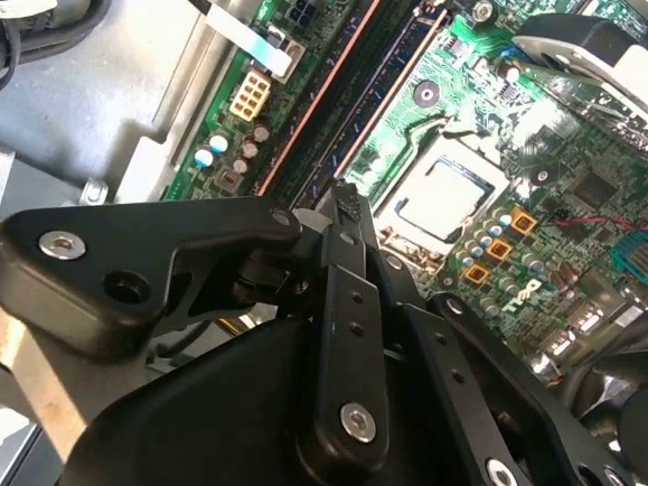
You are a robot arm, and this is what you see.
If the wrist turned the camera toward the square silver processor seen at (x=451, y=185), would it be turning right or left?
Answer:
right
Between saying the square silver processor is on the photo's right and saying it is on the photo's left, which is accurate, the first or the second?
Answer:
the first
